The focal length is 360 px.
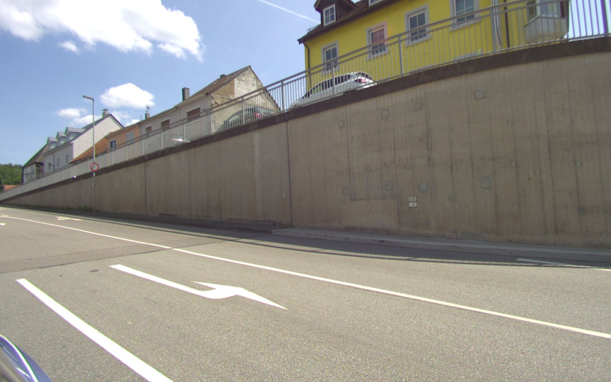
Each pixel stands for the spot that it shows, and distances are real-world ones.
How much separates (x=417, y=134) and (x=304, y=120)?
426 centimetres

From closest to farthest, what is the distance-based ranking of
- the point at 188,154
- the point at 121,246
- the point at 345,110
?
the point at 121,246 → the point at 345,110 → the point at 188,154

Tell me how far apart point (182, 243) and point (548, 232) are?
970 cm

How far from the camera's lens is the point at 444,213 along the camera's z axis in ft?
31.2

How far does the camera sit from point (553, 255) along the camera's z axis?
24.4ft

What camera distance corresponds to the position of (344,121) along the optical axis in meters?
11.6

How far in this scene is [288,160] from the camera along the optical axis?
13184mm

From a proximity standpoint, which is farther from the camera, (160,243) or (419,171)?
(160,243)

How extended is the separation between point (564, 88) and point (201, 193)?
14.4 m

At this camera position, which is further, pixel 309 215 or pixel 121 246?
pixel 309 215

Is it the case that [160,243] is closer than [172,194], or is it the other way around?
[160,243]

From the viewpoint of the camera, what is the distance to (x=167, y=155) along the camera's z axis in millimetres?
19185

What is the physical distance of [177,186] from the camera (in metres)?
18.6

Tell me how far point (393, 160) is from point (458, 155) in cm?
183

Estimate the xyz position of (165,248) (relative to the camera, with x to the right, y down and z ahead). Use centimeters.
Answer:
(-385, 152, 978)

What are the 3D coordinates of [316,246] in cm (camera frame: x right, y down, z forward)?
(30, 146, 964)

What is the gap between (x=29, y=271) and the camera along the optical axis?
7078mm

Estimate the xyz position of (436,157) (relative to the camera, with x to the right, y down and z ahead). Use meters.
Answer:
(3.57, -0.89, 9.63)

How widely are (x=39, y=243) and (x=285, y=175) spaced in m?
8.23

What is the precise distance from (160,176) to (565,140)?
60.0ft

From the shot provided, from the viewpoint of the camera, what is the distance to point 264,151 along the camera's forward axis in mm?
14075

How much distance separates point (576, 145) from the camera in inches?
328

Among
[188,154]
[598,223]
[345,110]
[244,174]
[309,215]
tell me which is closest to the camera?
[598,223]
